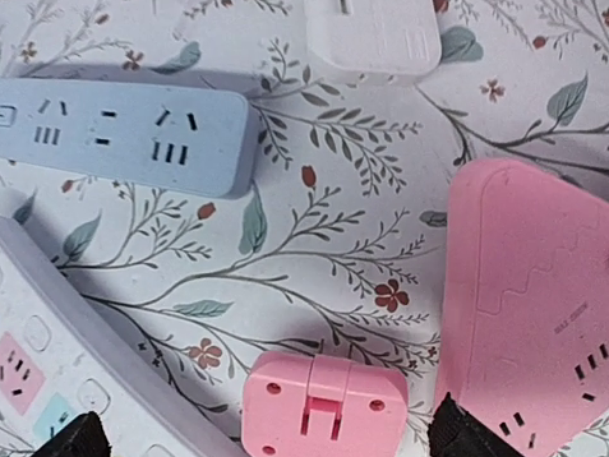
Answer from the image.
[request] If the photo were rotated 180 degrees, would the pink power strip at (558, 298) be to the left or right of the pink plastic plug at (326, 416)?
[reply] Left.
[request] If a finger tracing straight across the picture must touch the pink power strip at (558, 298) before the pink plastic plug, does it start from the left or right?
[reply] Right.
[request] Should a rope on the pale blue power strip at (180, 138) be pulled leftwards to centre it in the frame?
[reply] No.
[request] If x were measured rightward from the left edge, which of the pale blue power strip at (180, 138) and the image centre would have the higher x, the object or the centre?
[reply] The centre.
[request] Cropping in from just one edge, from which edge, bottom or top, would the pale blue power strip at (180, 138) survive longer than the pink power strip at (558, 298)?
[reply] Bottom.
